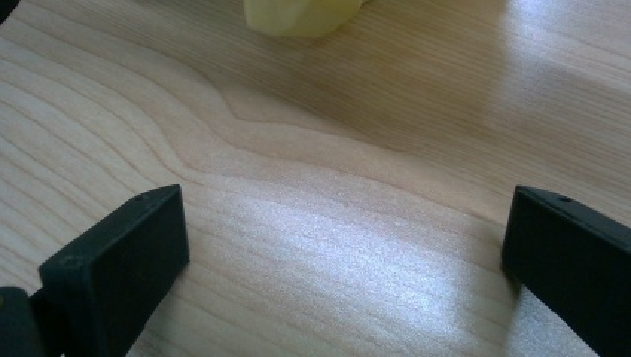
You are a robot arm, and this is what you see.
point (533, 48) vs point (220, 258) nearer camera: point (220, 258)
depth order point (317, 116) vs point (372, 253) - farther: point (317, 116)
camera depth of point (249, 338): 92 mm
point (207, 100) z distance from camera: 126 mm
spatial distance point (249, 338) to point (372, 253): 44 mm
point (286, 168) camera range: 114 mm
